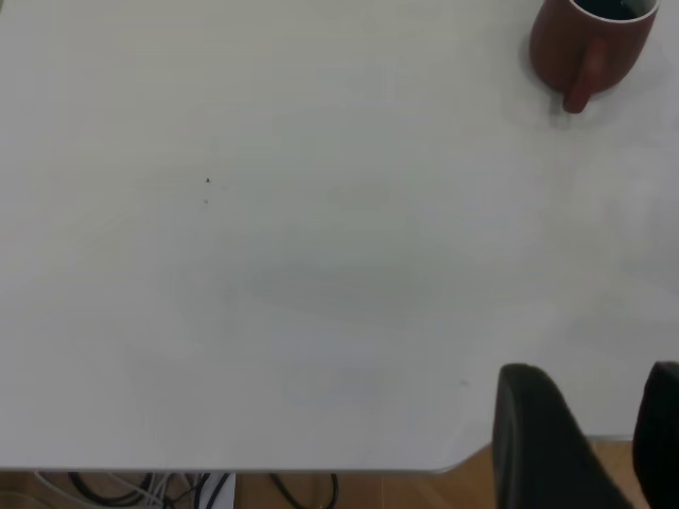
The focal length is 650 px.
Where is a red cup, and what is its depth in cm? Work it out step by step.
Location: (589, 41)
Edge pixels: (529, 56), (638, 56)
Span in pixels = 638 − 529 = 109 px
True span ≈ 9.0 cm
Distance from the camera = focal length × true span ÷ span in pixels = 650 × 9.0 ÷ 109 = 53.7 cm
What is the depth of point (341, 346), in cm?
47.5
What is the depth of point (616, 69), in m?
0.545
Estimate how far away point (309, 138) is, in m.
0.553
